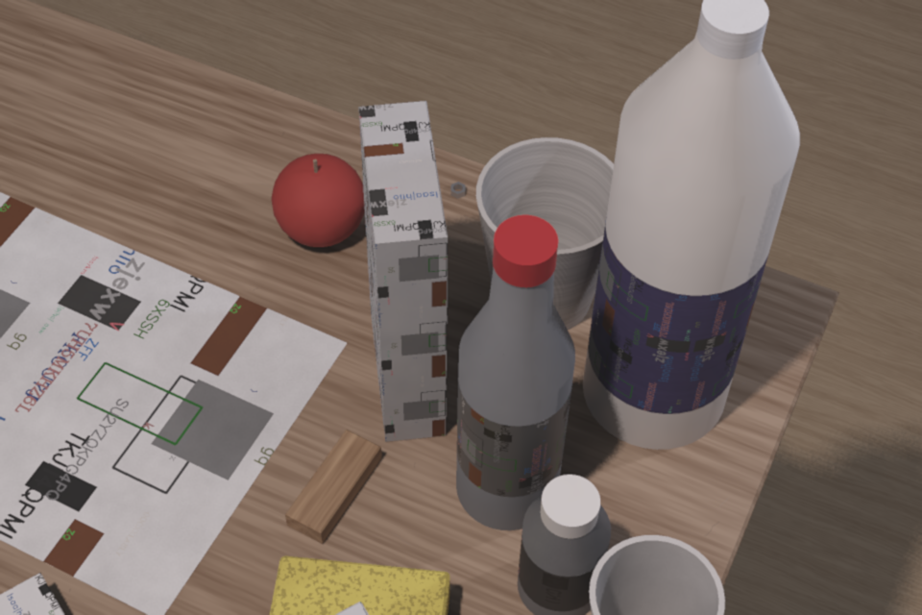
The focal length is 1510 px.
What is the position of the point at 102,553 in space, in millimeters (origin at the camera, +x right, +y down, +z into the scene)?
(-204, 140, 858)

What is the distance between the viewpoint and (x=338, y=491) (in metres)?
0.87

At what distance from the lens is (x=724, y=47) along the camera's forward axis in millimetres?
677

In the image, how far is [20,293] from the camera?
37.98 inches

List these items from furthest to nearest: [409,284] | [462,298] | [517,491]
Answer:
[462,298]
[517,491]
[409,284]

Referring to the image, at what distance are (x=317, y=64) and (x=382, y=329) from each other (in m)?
1.63

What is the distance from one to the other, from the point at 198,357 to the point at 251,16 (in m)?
1.59

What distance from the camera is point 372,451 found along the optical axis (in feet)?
2.90

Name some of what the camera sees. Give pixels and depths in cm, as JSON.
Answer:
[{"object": "bottle", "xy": [514, 381], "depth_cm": 75.1}]

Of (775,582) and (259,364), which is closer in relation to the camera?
(259,364)

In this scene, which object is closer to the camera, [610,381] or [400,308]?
[400,308]

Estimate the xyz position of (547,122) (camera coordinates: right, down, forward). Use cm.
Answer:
(13.3, -28.3, 231.3)

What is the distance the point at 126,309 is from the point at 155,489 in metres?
0.13

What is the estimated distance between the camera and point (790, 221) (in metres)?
2.20

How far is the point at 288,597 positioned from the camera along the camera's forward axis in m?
0.81

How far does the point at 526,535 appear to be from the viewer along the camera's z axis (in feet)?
2.60

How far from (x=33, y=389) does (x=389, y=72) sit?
4.971ft

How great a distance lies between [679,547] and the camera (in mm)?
774
